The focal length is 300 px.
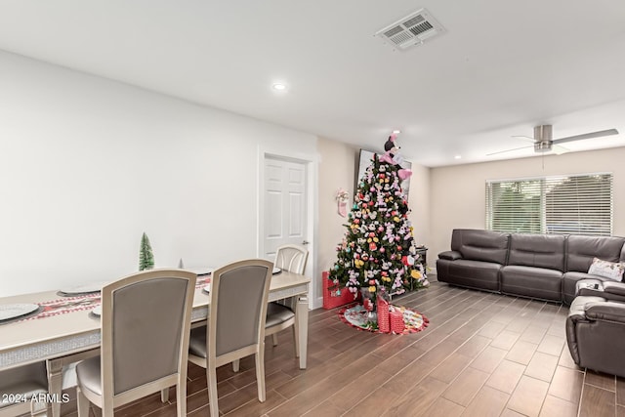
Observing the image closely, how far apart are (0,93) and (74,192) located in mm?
797

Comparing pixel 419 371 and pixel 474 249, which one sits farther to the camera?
pixel 474 249

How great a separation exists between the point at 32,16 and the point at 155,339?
6.50 feet

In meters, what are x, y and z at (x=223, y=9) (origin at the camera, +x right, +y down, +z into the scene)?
(-0.49, -1.10, 1.68)

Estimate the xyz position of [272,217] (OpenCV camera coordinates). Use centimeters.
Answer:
(-51, 11, 389)

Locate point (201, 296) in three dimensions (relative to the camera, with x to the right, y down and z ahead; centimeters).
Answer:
(-77, 61, 210)

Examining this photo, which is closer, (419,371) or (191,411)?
(191,411)

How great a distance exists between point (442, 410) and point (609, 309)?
65.2 inches

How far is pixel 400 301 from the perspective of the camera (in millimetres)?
4738

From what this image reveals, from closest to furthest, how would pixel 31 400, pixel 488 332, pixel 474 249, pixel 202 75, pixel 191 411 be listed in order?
1. pixel 31 400
2. pixel 191 411
3. pixel 202 75
4. pixel 488 332
5. pixel 474 249

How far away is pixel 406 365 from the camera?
2734 millimetres

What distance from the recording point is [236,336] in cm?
211

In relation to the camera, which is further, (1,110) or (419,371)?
(419,371)

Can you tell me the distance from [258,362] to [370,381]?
3.13 feet

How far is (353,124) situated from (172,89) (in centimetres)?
206

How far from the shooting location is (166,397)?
7.21 ft

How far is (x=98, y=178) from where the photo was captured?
8.23 feet

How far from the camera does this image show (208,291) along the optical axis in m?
2.18

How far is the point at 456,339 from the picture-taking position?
10.9ft

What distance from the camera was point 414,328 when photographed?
3.59 metres

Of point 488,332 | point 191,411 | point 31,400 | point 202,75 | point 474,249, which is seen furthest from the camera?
point 474,249

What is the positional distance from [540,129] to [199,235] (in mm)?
4190

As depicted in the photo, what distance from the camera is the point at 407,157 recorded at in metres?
5.83
